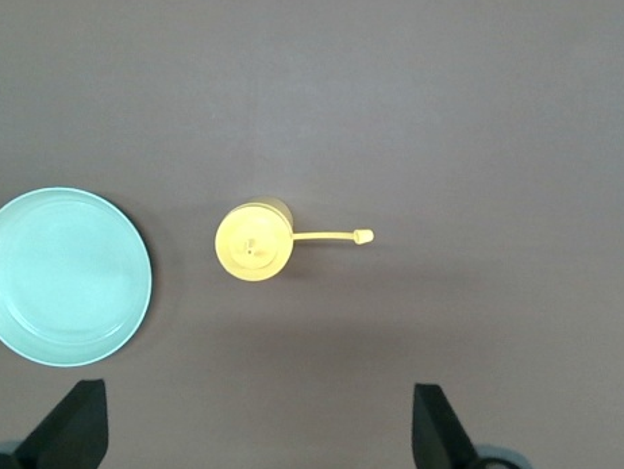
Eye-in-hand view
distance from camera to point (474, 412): 611 millimetres
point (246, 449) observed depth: 615 millimetres
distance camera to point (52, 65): 562 millimetres
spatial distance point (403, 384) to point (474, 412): 89 millimetres
